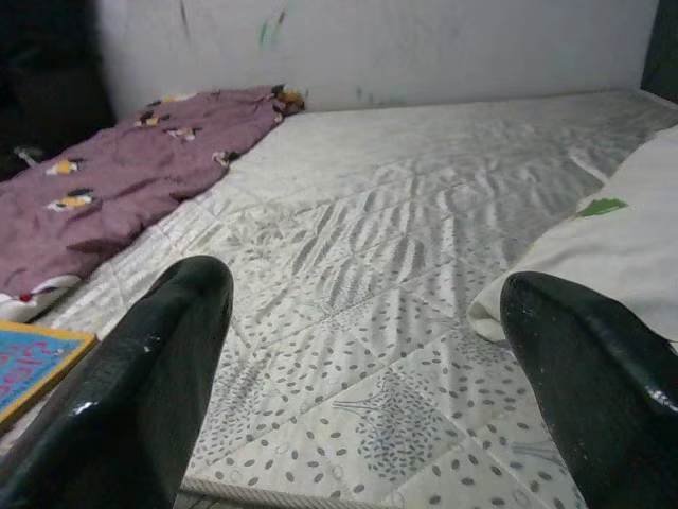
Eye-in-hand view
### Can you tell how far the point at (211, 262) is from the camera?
9.5 centimetres

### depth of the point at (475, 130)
112.4 centimetres

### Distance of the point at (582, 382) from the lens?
7.2 centimetres

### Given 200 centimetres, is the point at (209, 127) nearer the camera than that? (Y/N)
Y

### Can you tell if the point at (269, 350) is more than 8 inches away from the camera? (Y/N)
Y

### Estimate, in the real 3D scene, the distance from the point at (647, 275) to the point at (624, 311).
31.0 centimetres

